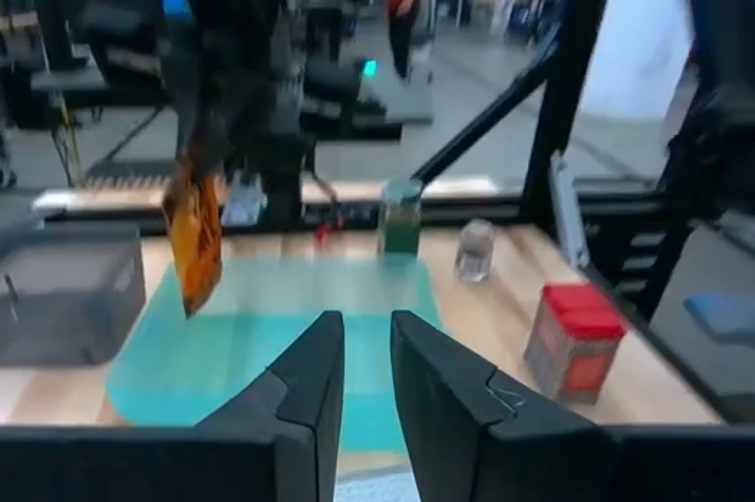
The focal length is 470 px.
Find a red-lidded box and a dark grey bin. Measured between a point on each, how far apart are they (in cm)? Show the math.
Red-lidded box: pixel (577, 330), depth ~ 35.5 cm
Dark grey bin: pixel (36, 299), depth ~ 52.0 cm
Offset across the image ~ 51.9 cm
Depth offset = 52.0 - 35.5 = 16.5 cm
Total distance = sqrt(offset across the image**2 + depth offset**2) = sqrt(51.9**2 + 16.5**2) = 54.5 cm
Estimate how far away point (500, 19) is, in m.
5.024
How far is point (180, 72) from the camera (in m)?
0.302
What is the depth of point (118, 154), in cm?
329.1
